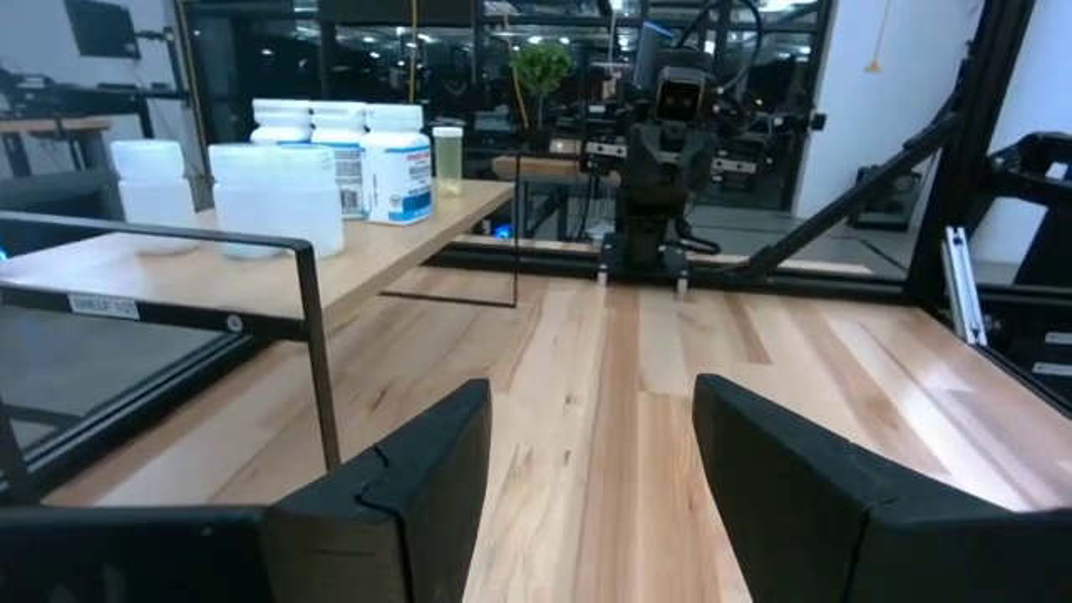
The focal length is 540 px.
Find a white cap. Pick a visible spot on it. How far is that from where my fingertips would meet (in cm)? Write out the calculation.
Where the fingertips would meet: at (591, 402), depth: about 11.0 cm
White cap: at (396, 118), depth: about 38.6 cm
Forward = object depth - fingertip depth = 38.6 - 11.0 = 27.6 cm
Right of the fingertips: about -11.4 cm
Down from the fingertips: about -15.4 cm
Straight-line distance = sqrt(forward^2 + right^2 + down^2) = sqrt(27.6^2 + (-11.4)^2 + (-15.4)^2) = 33.6 cm
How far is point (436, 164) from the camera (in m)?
0.497
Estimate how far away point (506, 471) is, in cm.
36.7
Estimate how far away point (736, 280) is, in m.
0.728
